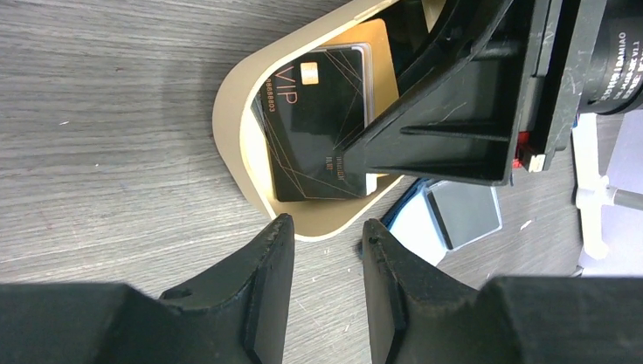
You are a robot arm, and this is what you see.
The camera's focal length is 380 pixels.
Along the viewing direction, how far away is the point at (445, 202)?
32.3 cm.

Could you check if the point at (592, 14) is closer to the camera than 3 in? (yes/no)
No.

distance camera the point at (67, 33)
15.1 cm.

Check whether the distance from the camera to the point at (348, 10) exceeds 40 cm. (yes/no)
No.

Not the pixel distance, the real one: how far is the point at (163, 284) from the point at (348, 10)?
17.6 cm.

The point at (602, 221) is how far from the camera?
68.1 cm.

